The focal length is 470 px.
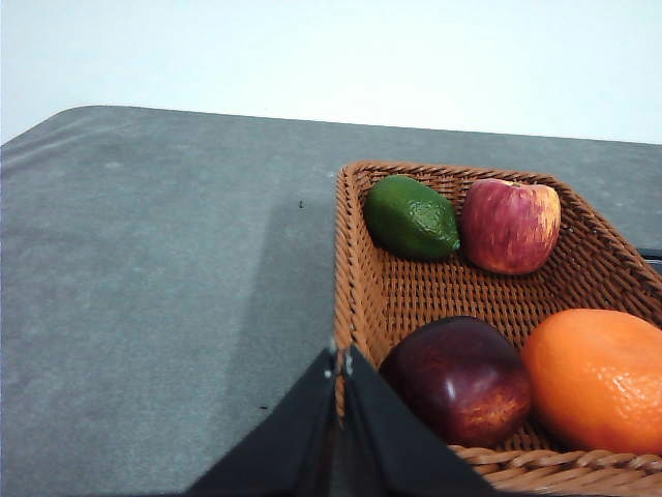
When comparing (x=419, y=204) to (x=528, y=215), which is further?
(x=419, y=204)

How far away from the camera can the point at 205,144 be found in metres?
0.596

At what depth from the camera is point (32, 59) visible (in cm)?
66.0

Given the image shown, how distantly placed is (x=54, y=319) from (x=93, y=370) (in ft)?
0.193

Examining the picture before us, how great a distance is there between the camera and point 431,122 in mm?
712

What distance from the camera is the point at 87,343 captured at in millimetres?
288

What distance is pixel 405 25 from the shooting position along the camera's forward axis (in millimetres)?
639

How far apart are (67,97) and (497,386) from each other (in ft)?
2.399

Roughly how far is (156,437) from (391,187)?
0.232m

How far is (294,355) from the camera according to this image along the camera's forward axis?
0.961 ft

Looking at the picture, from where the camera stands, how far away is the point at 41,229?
0.392 metres

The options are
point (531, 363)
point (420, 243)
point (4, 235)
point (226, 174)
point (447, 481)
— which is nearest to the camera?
point (447, 481)

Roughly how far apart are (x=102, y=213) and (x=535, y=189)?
1.193 ft

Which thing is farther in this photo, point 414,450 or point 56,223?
point 56,223

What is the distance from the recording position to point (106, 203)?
1.448 feet

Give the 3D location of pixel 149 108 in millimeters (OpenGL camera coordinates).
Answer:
(-290, 208, -705)

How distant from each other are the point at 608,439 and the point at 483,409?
0.058 metres

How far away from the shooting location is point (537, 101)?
0.696 m

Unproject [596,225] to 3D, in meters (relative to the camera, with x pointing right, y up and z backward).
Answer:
(0.182, 0.016, -0.342)

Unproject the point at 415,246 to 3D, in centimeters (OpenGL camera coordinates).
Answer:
(5.4, 0.1, -35.5)

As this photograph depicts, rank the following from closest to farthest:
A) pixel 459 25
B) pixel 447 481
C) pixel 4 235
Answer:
pixel 447 481 < pixel 4 235 < pixel 459 25

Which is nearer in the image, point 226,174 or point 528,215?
point 528,215

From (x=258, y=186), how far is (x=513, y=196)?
0.270m
